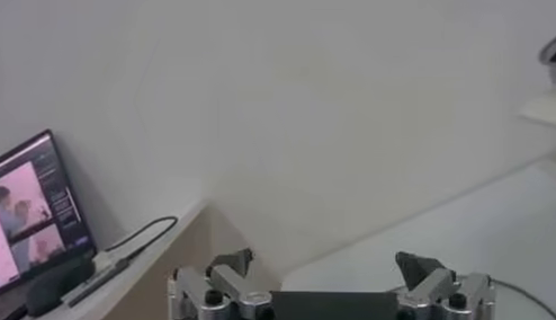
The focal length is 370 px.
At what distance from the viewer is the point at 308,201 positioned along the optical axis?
67.9 cm

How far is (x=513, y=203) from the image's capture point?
521 millimetres

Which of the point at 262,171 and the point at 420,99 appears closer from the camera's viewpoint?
the point at 420,99

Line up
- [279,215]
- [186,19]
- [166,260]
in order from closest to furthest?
[186,19] < [279,215] < [166,260]

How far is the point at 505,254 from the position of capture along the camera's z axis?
440mm

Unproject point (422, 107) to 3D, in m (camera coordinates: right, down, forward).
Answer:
(0.243, -0.088, 0.604)

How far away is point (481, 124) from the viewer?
0.592 meters

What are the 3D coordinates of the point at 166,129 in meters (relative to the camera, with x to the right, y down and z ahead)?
(-0.202, -0.056, 0.694)

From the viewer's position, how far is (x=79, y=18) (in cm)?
67.1

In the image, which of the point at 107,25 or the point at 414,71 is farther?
the point at 107,25

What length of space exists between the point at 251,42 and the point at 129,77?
9.03 inches

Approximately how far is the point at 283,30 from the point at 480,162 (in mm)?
402

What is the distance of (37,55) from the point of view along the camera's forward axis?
2.303ft

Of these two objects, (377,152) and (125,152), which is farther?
(125,152)

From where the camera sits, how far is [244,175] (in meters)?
0.689

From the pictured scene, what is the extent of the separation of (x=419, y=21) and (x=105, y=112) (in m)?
0.571

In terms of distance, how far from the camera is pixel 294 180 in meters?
0.675

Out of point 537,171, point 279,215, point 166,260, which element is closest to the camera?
point 537,171

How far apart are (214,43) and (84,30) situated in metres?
0.232

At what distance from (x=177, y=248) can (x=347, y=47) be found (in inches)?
19.56

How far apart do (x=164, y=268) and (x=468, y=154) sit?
2.031 feet

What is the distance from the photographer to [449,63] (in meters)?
0.580

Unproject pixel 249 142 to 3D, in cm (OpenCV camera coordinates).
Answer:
(-5.0, -3.1, 67.2)
